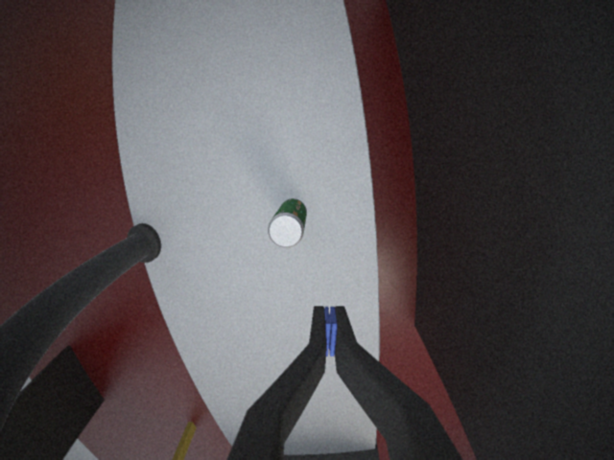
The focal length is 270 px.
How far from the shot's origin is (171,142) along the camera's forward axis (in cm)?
48.7

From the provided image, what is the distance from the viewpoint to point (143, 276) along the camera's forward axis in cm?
143.1

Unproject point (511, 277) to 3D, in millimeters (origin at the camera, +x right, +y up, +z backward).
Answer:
(509, -118, -539)

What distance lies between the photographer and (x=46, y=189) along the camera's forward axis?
1.301m

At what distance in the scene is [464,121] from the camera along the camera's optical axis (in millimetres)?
668

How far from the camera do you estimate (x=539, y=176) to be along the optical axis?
1.329 ft

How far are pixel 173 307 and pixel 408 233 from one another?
110.4 centimetres

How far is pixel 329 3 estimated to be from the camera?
400mm

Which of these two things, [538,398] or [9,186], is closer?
[538,398]

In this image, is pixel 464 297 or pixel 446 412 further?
pixel 446 412

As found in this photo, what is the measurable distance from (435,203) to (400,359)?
1.063 meters

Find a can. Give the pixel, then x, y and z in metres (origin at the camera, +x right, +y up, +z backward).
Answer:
(288, 223), at (-0.027, 0.009, -0.386)

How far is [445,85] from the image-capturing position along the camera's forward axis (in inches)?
28.49

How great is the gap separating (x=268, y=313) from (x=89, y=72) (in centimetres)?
176.3

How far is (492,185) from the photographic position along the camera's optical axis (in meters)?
0.592

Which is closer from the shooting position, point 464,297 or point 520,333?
point 520,333

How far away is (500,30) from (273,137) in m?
0.571

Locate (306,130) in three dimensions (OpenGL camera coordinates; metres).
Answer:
(-0.001, 0.181, -0.476)
